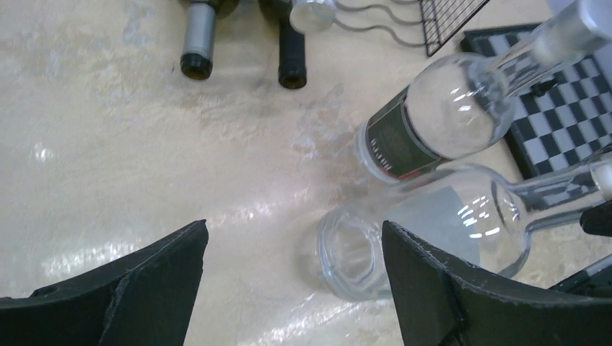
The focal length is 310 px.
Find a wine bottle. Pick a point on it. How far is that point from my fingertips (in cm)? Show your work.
Where the fingertips would meet: at (294, 226), depth ≈ 14.8 cm
Wine bottle: at (447, 118), depth ≈ 26.1 cm
Ahead = object depth − fingertip depth = 26.1 − 14.8 = 11.3 cm
Right of the fingertips ≈ 12.3 cm
Down from the fingertips ≈ -7.3 cm
Straight-line distance = √(ahead² + right² + down²) = √(11.3² + 12.3² + (-7.3)²) = 18.2 cm
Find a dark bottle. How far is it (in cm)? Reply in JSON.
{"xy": [200, 32], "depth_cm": 28.9}
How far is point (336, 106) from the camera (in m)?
0.393
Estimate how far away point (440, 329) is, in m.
0.084
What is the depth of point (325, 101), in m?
0.390
